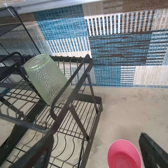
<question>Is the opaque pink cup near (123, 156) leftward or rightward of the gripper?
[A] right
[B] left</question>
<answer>[A] right</answer>
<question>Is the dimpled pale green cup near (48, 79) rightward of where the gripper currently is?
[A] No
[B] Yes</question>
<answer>[A] No</answer>
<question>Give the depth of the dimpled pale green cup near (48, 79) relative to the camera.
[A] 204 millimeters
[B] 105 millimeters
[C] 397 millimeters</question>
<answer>[A] 204 millimeters</answer>
